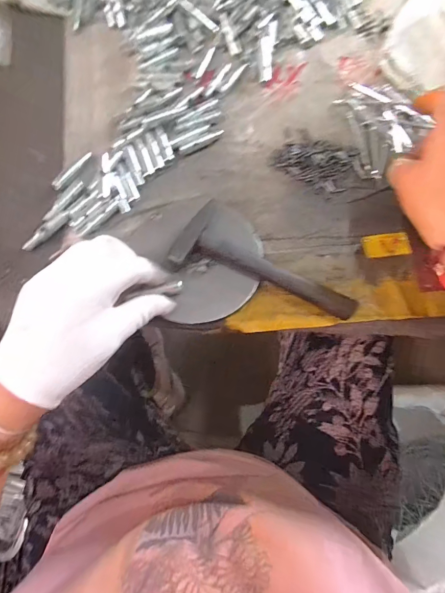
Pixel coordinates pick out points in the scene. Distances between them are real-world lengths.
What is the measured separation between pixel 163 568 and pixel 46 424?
239mm

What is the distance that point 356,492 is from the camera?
39.8 cm

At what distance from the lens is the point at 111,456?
421 millimetres

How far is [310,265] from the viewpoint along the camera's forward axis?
33.3 cm

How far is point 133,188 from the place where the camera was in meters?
0.35

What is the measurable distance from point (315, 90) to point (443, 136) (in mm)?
182

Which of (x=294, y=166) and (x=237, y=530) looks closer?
(x=237, y=530)

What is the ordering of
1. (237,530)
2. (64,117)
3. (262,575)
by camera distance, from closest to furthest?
1. (262,575)
2. (237,530)
3. (64,117)

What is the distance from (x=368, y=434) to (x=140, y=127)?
1.462ft

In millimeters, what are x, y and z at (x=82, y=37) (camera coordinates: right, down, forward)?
(-176, -328, 423)

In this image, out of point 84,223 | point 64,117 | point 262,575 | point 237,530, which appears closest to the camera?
point 262,575

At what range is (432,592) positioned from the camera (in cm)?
57.5

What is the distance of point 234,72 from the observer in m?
0.40

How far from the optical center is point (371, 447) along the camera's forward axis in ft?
1.33

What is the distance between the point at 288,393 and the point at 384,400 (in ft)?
0.40

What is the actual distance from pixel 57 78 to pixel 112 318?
33.5cm

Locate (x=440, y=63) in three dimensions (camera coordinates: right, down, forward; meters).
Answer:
(0.275, -0.295, 0.417)

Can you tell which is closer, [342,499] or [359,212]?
[359,212]

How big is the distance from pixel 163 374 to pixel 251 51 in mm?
615

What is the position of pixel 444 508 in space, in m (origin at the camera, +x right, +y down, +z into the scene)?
(0.388, 0.370, 0.584)

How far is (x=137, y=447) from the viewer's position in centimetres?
44.2

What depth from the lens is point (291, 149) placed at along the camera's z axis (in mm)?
372
